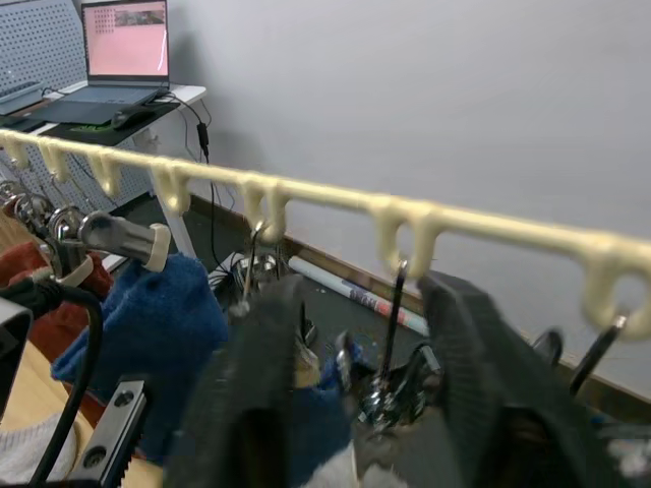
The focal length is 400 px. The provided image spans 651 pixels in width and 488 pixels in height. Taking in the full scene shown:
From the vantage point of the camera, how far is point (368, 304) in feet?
3.784

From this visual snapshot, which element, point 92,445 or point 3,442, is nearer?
point 92,445

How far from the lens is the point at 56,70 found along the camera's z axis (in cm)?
129.3

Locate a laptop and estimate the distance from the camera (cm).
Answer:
[121, 29], 110.5 cm

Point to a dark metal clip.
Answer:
(392, 391)

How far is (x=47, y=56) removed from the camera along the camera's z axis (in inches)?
49.74

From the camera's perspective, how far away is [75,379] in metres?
0.175

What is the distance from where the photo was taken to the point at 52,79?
1.291m

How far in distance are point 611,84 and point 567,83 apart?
6.3cm

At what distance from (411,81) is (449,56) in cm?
9.2

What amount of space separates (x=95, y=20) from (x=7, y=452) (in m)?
1.238

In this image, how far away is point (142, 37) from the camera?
3.538ft

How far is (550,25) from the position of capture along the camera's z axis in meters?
0.632

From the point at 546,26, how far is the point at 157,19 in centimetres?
93.9

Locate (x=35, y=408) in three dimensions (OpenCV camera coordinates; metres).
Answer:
(-0.258, 0.148, 0.346)

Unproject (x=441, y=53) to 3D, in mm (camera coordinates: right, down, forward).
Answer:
(218, -357, 751)

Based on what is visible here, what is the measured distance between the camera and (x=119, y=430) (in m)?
0.136

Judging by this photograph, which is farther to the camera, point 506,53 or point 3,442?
point 506,53

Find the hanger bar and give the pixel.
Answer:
[337,195]

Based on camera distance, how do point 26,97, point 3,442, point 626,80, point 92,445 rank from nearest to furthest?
1. point 92,445
2. point 3,442
3. point 626,80
4. point 26,97
